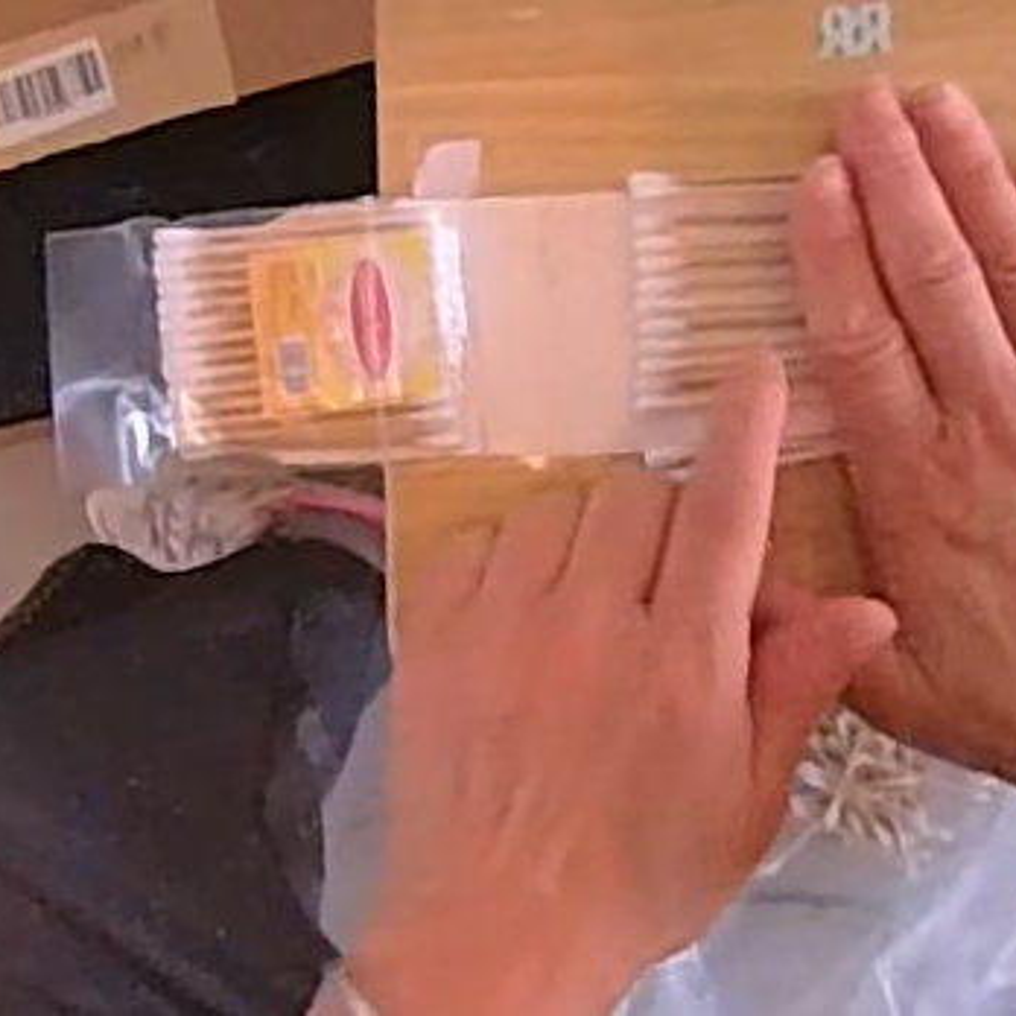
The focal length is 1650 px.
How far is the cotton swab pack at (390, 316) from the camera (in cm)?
42.4
